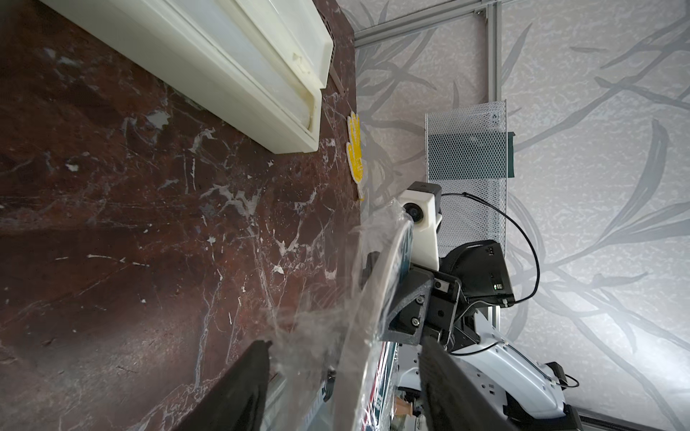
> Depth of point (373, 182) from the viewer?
That's 31.6 inches.
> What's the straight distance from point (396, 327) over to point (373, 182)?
roughly 24.0 inches
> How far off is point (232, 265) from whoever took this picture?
The camera is 12.1 inches from point (232, 265).
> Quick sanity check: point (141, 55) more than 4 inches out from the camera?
Yes.
